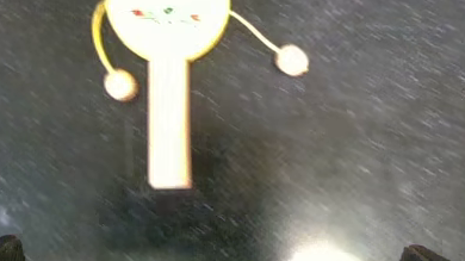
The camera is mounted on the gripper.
Operator: What forward advance puts the fingertips level with the handle at pixel (168,136)?
Robot: 66 millimetres.
Operator: If I'm the end effector, what's the offset to the rattle at pixel (163,18) from my fingertips?
Robot: Left by 22 millimetres, up by 37 millimetres, forward by 91 millimetres.
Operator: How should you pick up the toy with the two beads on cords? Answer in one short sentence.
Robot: Grip it across the straight handle, keeping clear of the dangling cords and beads.
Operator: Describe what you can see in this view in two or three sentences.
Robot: A pale yellow toy that looks like a rattle drum lies on a dark surface, with its round head partly cut off by the top of the view. It has a straight light-coloured handle and two cords ending in small beads, one on each side. The picture is a little blurry, and there is a bright reflection near the bottom.
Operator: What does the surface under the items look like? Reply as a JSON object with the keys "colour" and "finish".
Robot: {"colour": "black or dark grey, with lighter speckles or streaks", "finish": "somewhat shiny"}
